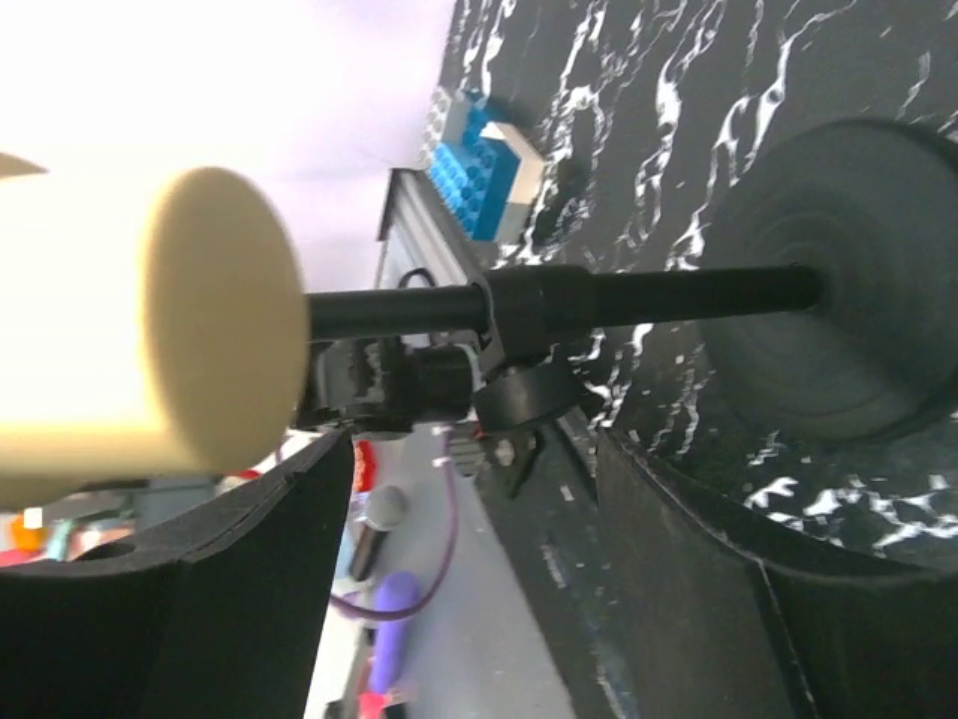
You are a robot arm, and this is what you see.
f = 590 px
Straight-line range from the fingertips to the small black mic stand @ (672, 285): 0.079 metres.
